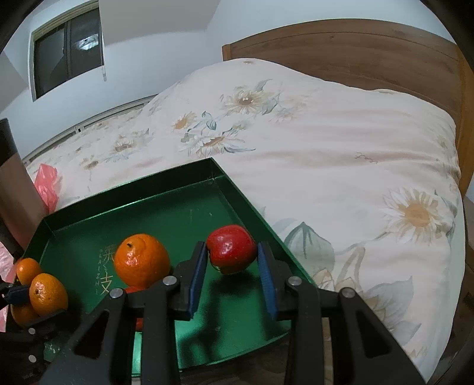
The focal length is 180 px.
How far is the red apple @ (x=233, y=248) away from the orange @ (x=140, y=259)? Roughly is fine. -> Roughly 63 mm.
Any idea how wide the red apple @ (x=233, y=248) is? Roughly is fine. -> Roughly 29 mm.
how far away is the floral quilt @ (x=352, y=174) from the green tray @ (x=178, y=205)
Roughly is fine. -> Roughly 224 mm.
Give the depth of the floral quilt @ (x=352, y=174) relative to the camera. Roughly is fine. -> Roughly 195 mm.
What's the z-distance of the green tray @ (x=178, y=205) from the camera? Roughly is fine. -> Roughly 212 mm.
